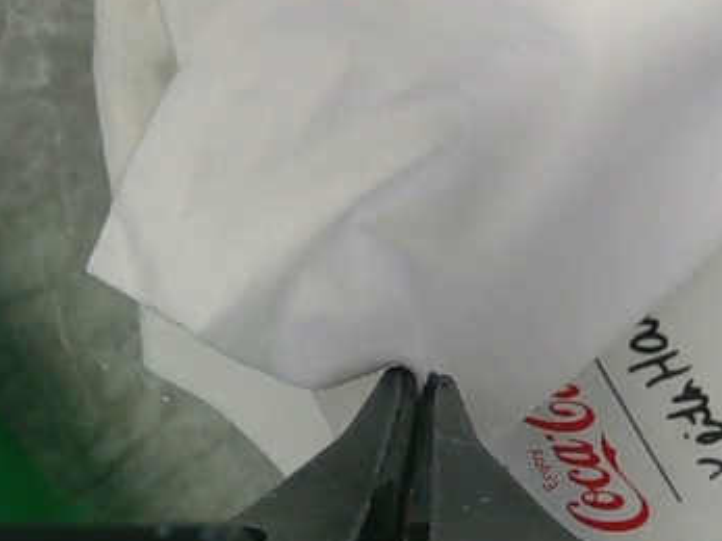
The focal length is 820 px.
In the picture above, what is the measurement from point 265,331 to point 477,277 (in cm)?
4.4

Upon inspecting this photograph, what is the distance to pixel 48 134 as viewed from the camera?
0.732 ft

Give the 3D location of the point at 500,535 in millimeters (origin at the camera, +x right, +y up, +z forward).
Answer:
(13, -25, 76)

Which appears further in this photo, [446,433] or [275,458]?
[275,458]

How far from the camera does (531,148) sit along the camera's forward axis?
161 millimetres

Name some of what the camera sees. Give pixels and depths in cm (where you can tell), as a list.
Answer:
- red lettering (594, 467): 21.2 cm
- white t-shirt (627, 61)

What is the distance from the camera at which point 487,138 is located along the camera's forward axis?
0.161 metres

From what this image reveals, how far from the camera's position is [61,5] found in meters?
0.221

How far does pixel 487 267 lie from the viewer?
162mm

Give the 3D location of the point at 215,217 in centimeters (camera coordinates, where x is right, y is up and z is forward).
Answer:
(-2.9, 1.1, 17.1)

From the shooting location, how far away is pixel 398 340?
0.161 metres

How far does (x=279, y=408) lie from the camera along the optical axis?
0.211 metres

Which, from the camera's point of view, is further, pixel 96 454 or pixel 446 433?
pixel 96 454

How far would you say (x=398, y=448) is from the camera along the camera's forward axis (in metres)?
0.105

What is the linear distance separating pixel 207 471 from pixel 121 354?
38 mm

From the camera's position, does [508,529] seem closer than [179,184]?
Yes

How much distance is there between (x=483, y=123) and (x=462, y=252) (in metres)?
0.026

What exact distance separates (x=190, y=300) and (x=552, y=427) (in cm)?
10.1
